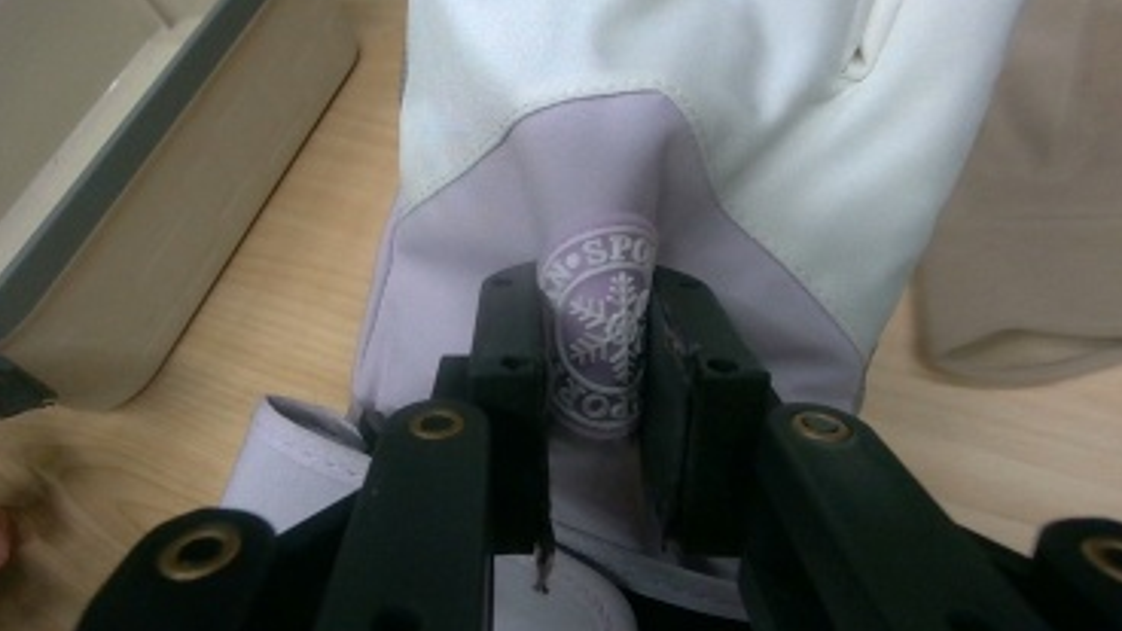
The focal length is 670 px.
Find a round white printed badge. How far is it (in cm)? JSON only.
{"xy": [602, 327], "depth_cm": 9.1}
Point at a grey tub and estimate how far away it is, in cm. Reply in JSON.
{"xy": [108, 156], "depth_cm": 25.3}
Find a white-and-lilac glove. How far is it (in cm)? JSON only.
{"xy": [702, 111], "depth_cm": 9.2}
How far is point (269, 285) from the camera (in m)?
0.318
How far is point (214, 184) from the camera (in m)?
0.307
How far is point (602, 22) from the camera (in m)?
0.090
